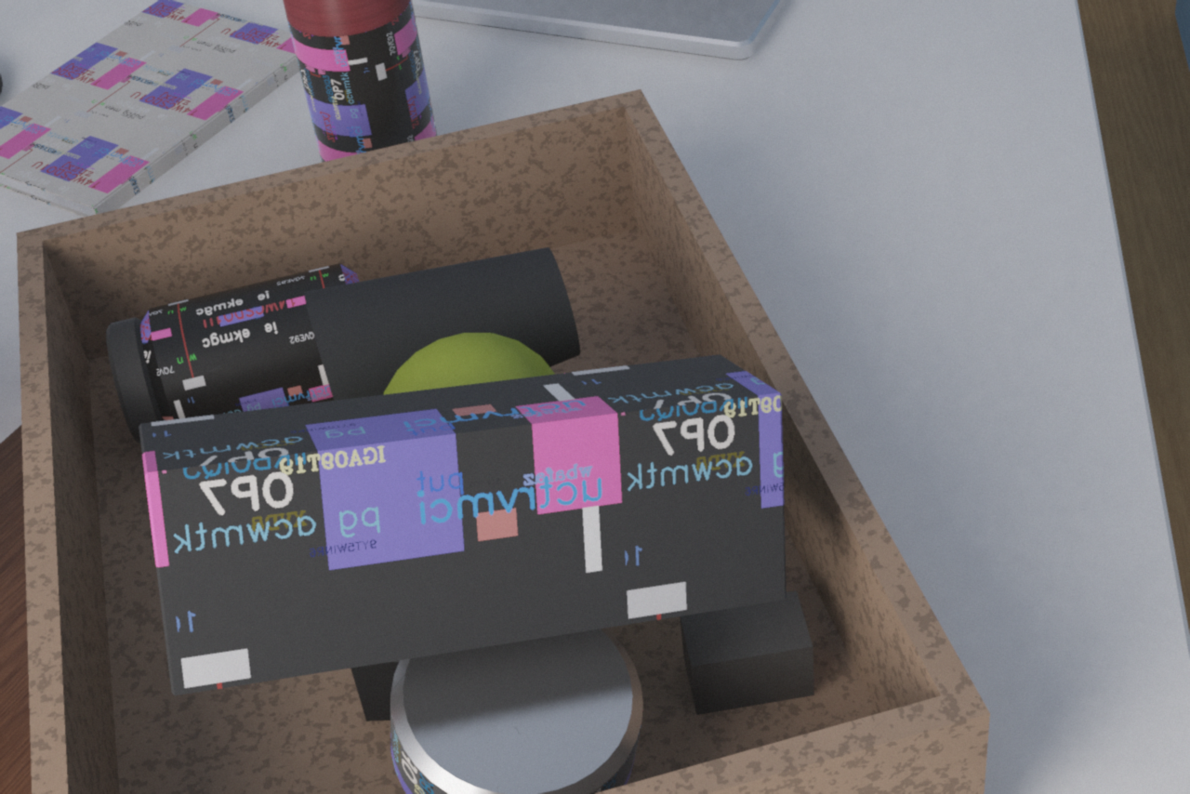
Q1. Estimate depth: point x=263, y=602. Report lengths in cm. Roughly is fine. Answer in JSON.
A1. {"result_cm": 55}

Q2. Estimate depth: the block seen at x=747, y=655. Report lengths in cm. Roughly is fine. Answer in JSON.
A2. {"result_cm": 64}

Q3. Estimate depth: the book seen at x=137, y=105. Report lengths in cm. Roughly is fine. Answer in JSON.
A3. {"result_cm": 102}

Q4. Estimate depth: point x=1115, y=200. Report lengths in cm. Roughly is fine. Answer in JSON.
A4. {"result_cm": 188}

